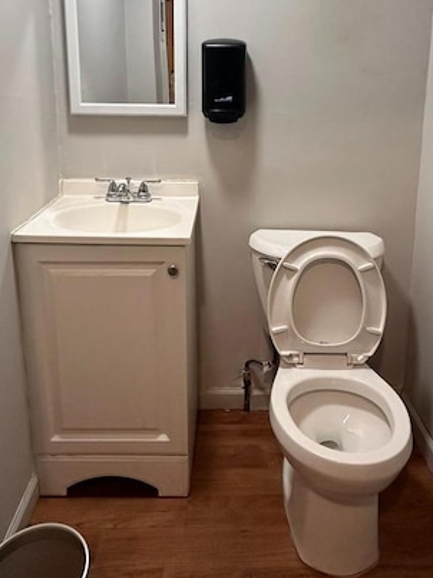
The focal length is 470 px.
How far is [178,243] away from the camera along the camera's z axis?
1472 millimetres

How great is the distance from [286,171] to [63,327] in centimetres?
98

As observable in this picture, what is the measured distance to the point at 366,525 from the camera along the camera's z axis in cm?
154

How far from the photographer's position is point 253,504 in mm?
1824

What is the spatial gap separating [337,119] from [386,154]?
242 mm

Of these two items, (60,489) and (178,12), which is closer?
(178,12)

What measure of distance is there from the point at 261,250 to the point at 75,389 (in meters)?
0.79

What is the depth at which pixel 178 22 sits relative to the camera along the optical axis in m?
1.54

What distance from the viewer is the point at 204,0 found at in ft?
5.01

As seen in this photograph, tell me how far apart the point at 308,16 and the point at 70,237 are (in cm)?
115

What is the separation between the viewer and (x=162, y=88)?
1.66 metres

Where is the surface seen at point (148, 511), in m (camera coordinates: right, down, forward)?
(-0.22, 0.69, 1.82)

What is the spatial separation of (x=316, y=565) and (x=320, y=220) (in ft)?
3.61

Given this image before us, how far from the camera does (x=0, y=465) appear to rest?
1.55 meters

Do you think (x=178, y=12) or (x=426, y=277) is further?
(x=426, y=277)

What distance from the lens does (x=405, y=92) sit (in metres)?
1.66

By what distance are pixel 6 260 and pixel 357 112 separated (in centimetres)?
134

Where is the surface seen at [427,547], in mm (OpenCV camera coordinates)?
(655, 745, 1674)

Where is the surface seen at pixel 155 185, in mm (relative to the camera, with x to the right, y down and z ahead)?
(-242, -430, 1838)

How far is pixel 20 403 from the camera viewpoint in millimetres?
1671
